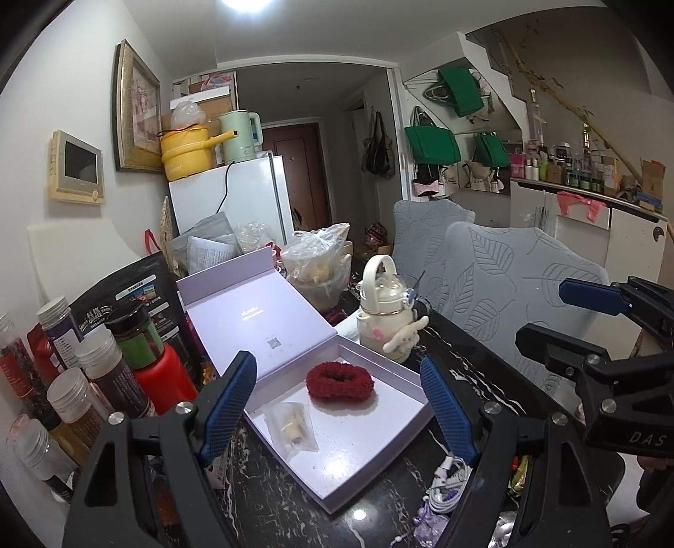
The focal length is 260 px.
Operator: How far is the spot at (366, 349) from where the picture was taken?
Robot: About 42.5 cm.
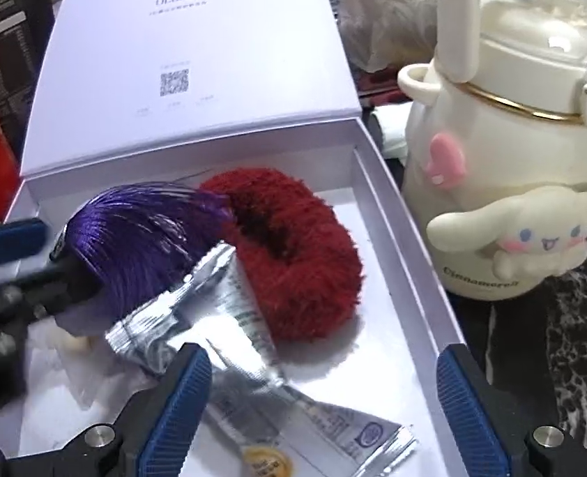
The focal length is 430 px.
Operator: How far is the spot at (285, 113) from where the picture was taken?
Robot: About 24.4 cm.
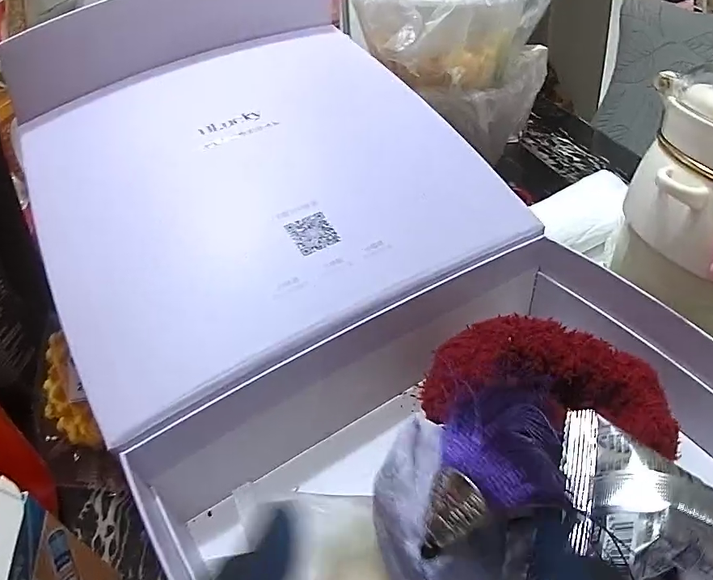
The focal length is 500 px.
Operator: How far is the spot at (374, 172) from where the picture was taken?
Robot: About 24.0 cm.
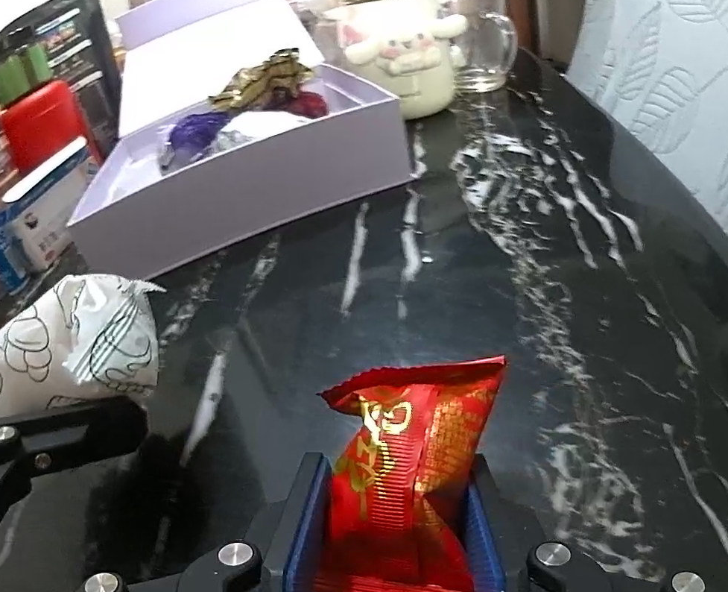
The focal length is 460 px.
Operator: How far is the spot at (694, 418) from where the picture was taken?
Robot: About 12.5 cm.
